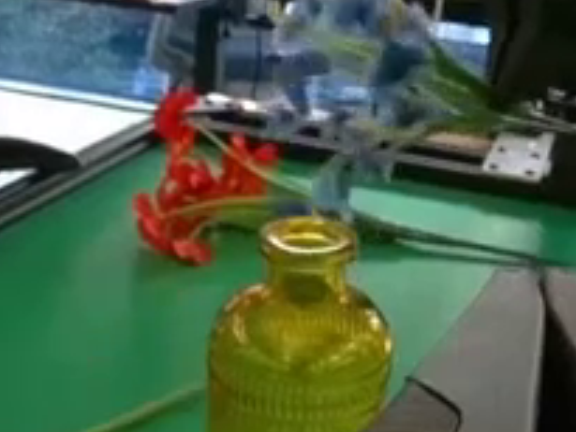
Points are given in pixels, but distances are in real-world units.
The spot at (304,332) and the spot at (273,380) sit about 19 mm from each other.
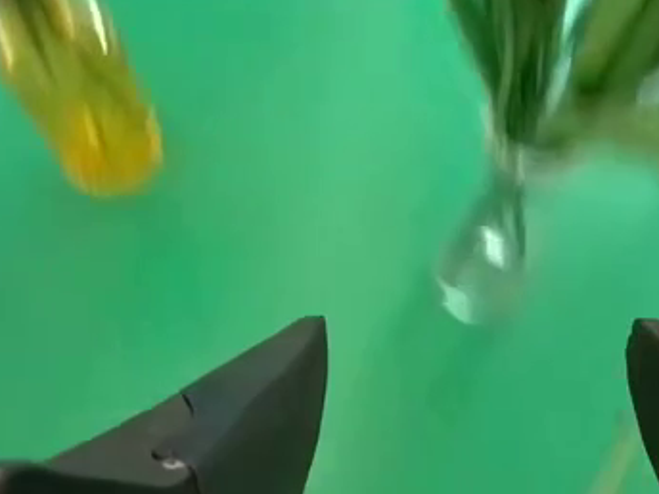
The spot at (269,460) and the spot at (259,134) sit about 382 mm from each other.
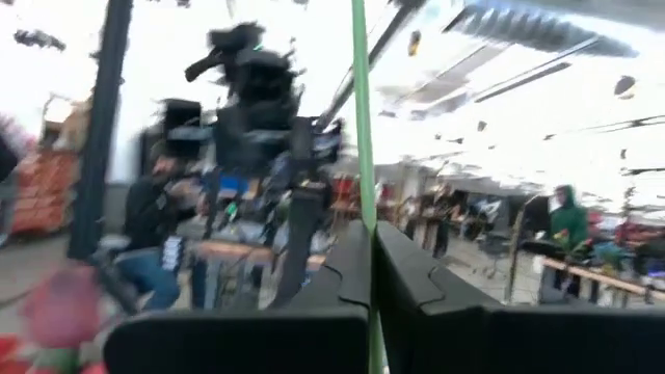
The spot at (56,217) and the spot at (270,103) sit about 4568 mm from each other.
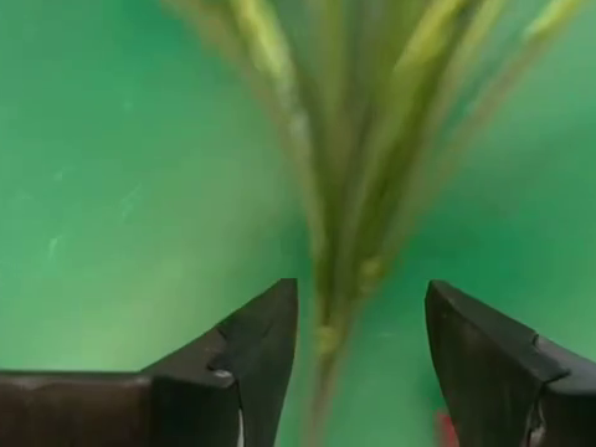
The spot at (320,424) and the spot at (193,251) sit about 75 mm from each other.
